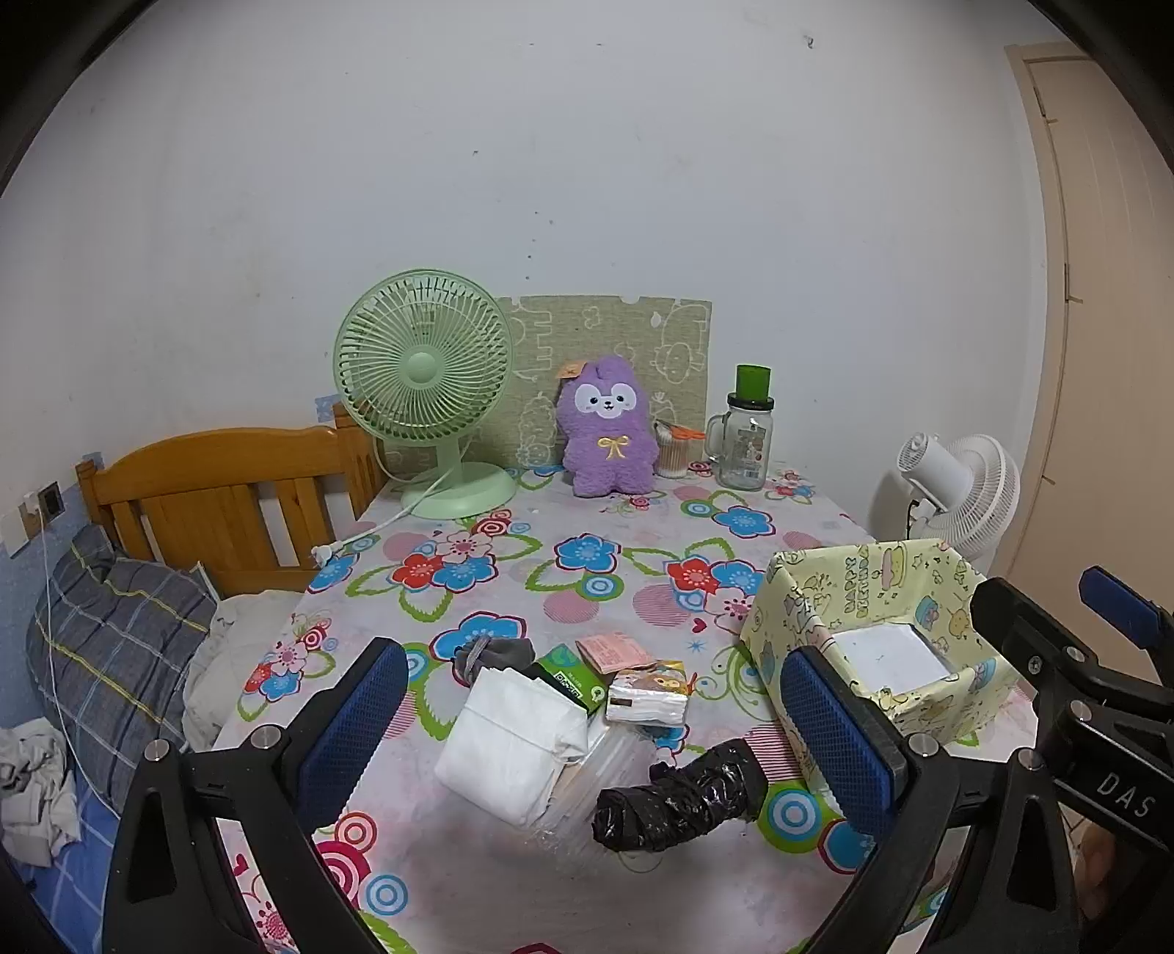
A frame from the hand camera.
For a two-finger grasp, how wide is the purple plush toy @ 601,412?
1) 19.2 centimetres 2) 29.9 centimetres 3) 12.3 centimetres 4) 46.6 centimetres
3
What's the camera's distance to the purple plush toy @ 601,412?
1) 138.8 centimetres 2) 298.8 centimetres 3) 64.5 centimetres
3
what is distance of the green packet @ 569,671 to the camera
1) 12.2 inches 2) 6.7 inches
1
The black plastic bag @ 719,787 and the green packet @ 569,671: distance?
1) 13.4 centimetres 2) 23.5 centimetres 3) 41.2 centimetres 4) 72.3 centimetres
1
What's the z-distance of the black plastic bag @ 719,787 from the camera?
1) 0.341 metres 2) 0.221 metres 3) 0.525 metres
2
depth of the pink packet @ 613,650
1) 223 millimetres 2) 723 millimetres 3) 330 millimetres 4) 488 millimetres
3
